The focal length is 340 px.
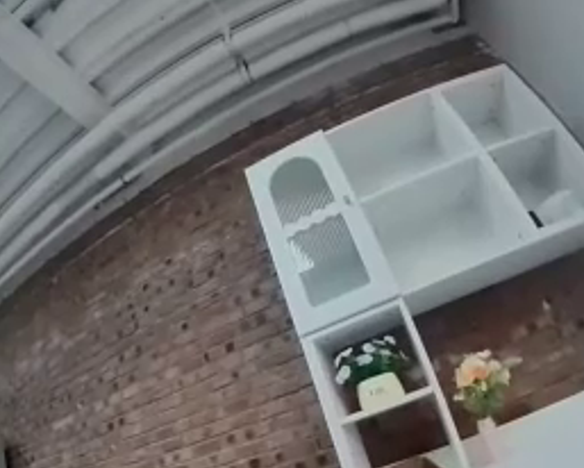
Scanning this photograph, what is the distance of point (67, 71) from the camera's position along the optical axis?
162.8cm

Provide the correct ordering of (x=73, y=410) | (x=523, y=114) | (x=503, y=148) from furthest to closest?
(x=73, y=410) → (x=523, y=114) → (x=503, y=148)

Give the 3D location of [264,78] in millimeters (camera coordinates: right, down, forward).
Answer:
(-135, -779, 1739)

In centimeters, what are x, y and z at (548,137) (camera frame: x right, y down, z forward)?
(80.5, -36.0, 98.0)

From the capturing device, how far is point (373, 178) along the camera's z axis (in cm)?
134.6

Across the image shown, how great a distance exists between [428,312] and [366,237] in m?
0.39

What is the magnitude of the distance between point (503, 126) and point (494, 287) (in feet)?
2.14

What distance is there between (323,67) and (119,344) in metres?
1.68

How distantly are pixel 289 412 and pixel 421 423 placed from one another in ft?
1.55

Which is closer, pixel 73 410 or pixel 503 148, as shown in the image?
pixel 503 148

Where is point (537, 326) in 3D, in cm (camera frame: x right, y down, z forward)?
(82.3, 25.9, 96.3)

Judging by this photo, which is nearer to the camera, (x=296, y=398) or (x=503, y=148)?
(x=503, y=148)

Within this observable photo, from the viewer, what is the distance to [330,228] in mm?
1031

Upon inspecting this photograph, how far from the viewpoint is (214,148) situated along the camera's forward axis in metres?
1.91

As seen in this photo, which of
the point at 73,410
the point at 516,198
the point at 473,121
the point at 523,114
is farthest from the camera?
the point at 73,410

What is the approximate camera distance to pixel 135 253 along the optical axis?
1.76 m

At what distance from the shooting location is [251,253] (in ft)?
4.89

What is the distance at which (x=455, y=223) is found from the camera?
115.1 centimetres

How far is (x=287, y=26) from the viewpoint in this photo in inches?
58.90

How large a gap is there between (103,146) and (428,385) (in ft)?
6.30

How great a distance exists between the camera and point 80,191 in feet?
5.86

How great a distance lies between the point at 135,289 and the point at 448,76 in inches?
73.89

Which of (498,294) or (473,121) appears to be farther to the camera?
(473,121)
